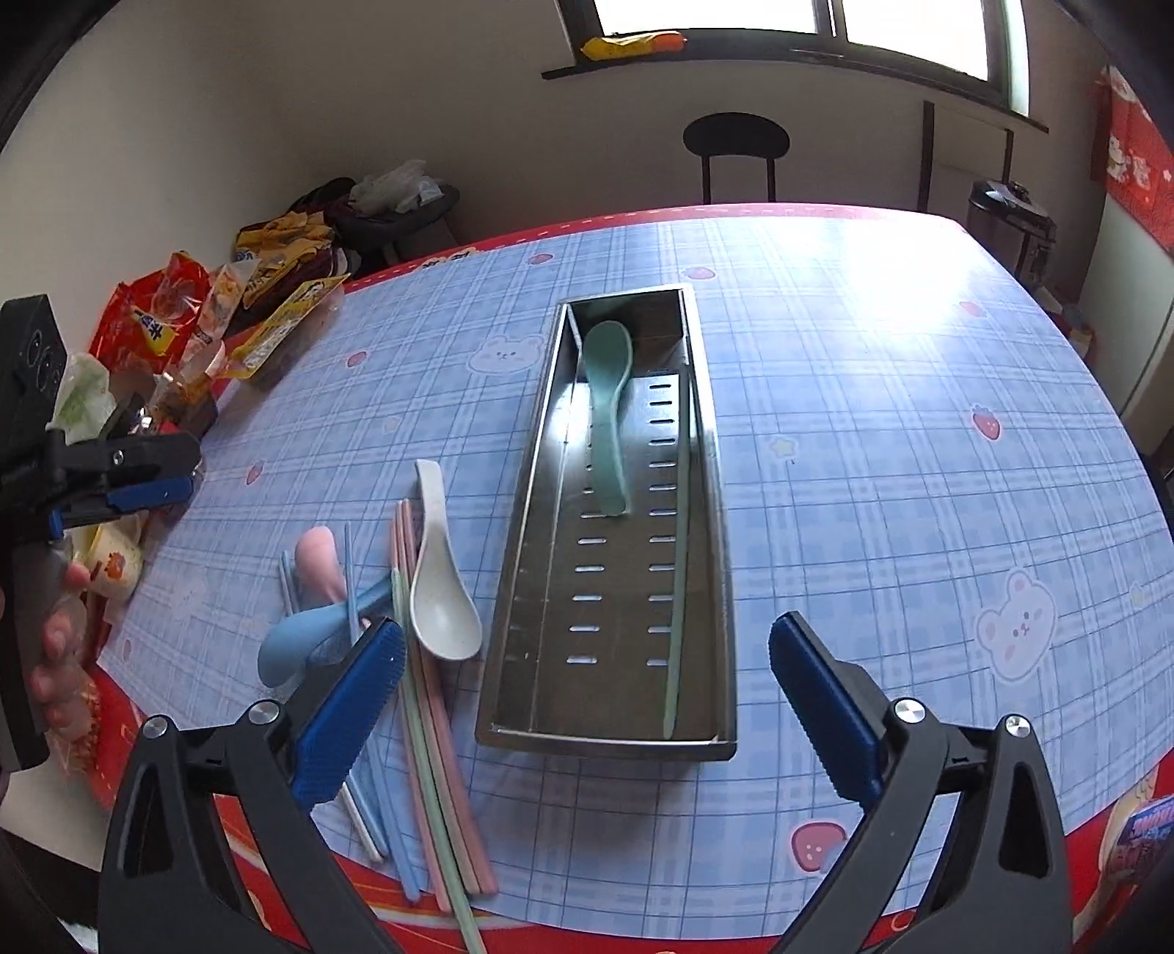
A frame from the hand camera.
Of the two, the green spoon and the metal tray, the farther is the green spoon.
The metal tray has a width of 9 cm.
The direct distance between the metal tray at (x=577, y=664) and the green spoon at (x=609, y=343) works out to 21 cm.
